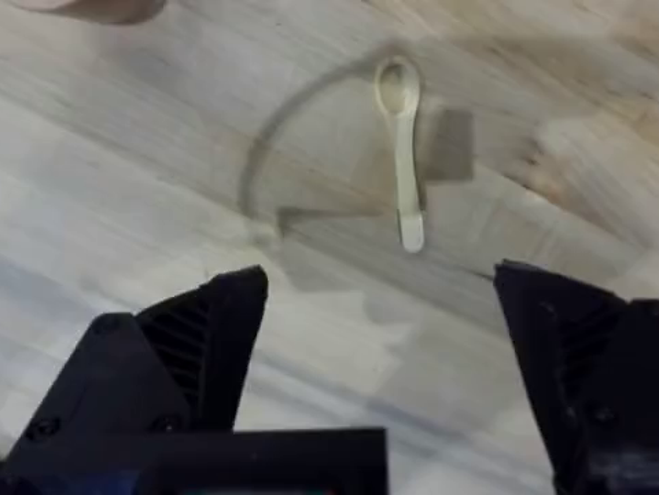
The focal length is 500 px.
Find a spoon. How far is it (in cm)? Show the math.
Pixel: (397, 77)
Edges: (397, 56), (401, 242)
Size in pixels = sqrt((401 - 397)**2 + (242 - 56)**2) = 186 px
Real size ~ 10.6 cm
Distance = focal length * real size / size in pixels = 500 * 10.6 / 186 = 28.5 cm
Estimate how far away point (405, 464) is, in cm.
36.0
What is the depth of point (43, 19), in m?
0.26
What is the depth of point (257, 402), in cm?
34.1
